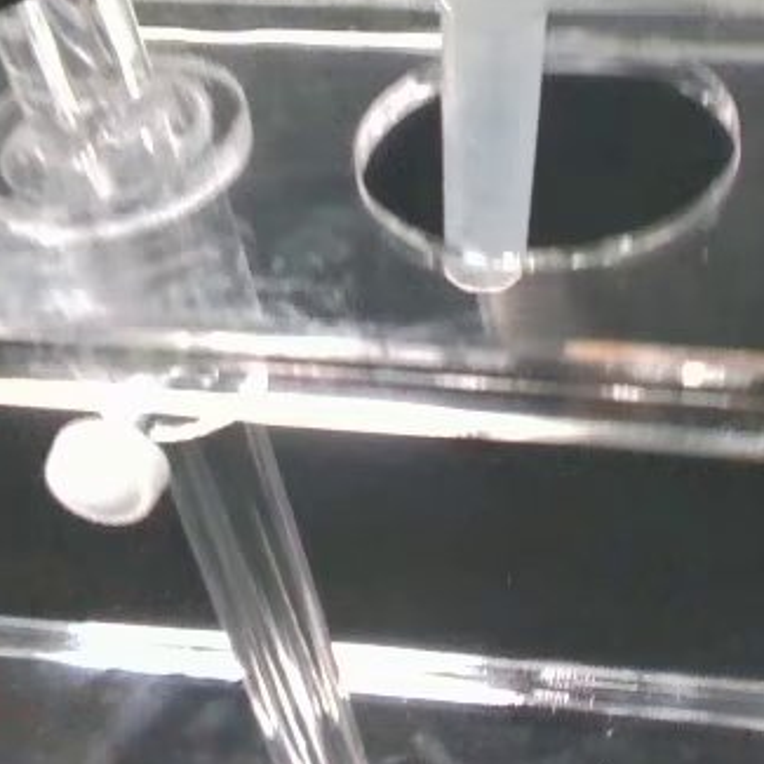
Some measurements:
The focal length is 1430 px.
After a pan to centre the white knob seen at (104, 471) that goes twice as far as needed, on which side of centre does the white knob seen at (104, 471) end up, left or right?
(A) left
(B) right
(B)

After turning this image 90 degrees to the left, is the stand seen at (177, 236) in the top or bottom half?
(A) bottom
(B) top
(A)

